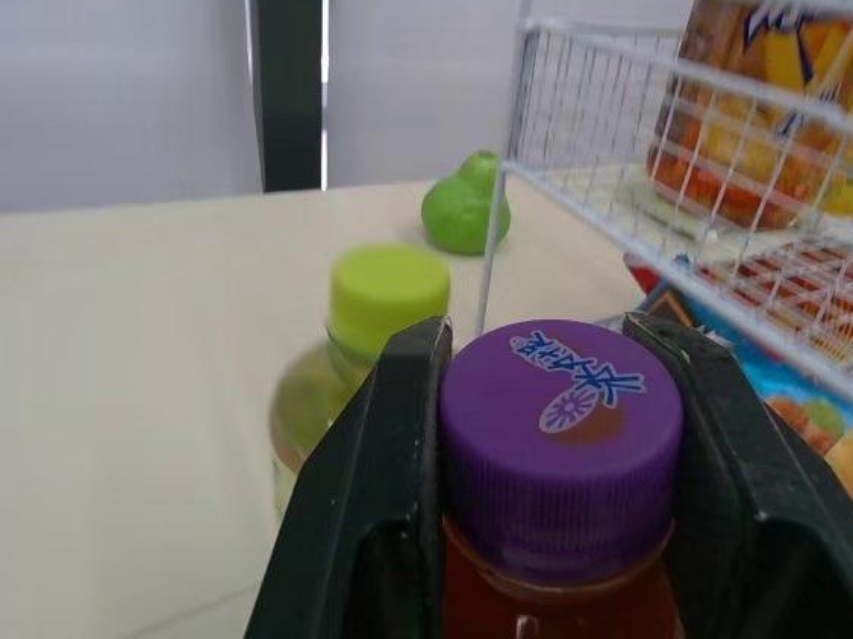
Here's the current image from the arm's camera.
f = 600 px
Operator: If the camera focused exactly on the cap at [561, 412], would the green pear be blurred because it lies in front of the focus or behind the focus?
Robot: Behind the focus
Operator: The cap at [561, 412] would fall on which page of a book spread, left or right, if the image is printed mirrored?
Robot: Left
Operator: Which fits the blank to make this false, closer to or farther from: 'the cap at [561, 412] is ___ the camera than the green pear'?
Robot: Farther from
